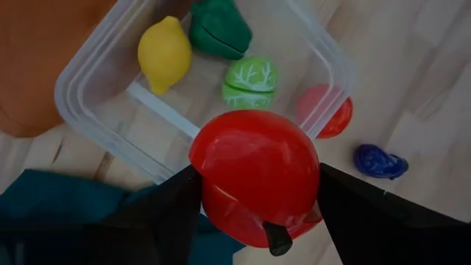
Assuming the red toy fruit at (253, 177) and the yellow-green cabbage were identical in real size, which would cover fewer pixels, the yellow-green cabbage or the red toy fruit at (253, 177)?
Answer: The yellow-green cabbage
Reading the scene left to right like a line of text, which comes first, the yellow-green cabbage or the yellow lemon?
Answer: The yellow lemon
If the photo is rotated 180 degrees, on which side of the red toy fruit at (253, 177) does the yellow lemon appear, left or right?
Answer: Right
